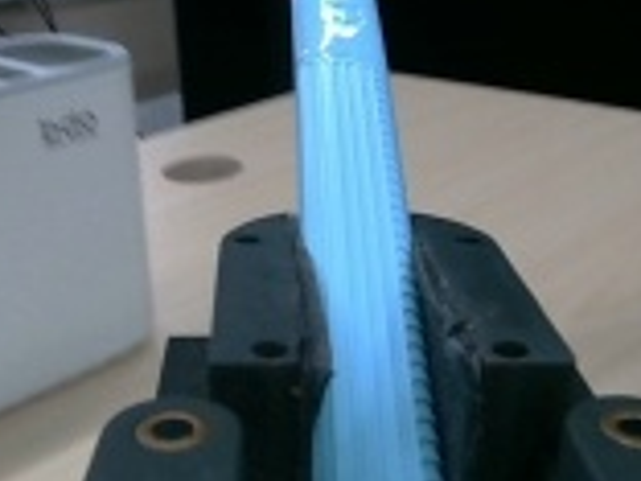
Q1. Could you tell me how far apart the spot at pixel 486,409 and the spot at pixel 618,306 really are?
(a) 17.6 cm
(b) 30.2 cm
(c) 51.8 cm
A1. b

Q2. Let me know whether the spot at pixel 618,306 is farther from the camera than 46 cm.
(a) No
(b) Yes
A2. a

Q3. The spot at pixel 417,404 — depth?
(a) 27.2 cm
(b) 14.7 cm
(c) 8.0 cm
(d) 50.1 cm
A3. c

